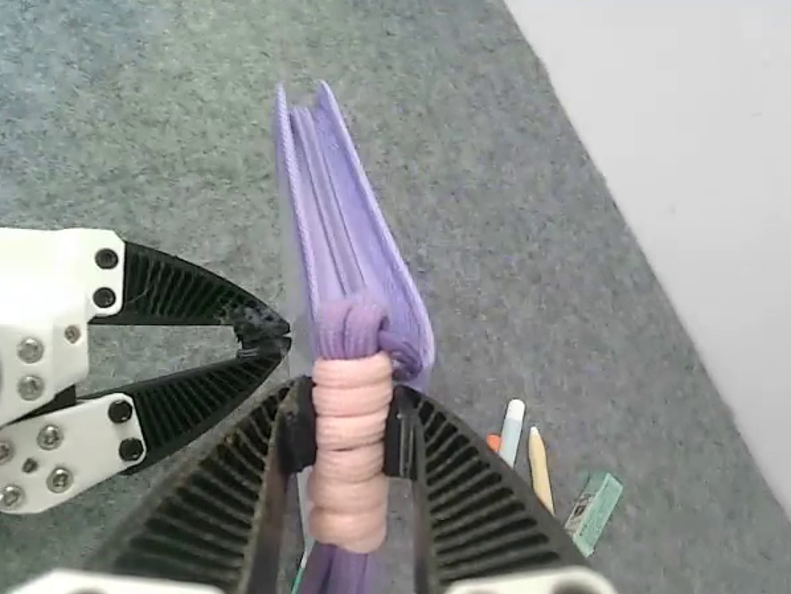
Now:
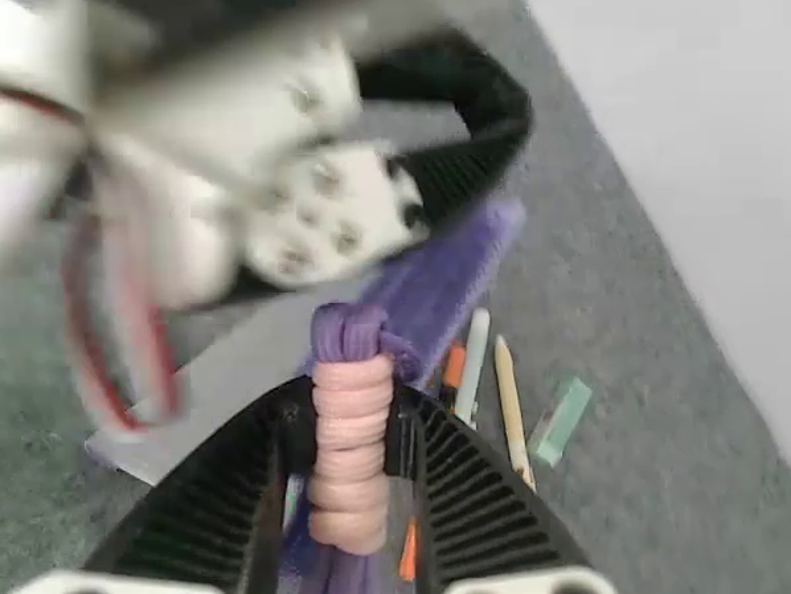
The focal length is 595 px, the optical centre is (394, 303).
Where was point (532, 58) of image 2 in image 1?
[568, 163]
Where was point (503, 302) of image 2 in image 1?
[537, 392]
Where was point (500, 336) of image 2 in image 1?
[534, 426]
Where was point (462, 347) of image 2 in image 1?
[497, 434]
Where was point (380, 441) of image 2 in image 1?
moved
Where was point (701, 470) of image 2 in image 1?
[731, 574]
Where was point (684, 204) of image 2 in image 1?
[713, 306]
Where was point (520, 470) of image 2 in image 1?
hidden
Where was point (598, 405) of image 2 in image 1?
[628, 504]
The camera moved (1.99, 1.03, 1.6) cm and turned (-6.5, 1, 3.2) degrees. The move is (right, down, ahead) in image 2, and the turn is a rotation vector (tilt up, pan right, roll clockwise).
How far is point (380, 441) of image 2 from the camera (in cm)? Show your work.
Match in image 1: it moved, so can't triangulate
Depth by eye ≈ 13.2 cm
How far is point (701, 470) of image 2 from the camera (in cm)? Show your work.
Match in image 1: (731, 574)
Lens distortion: small
Corrected for the turn = (731, 574) rotated by (6.5, -1, -3.2) degrees = (716, 476)
Parallax in x = 716 − 701 = 15 px
Pixels from centre = 716 − 394 = 322 px
Depth = (focal length × move right − pixels from centre × move ahead) ÷ parallax = (595 × 1.99 − 322 × 1.6) ÷ 15 = (1184.05 − 515.2) ÷ 15 = 668.85 ÷ 15 = 44.6 cm
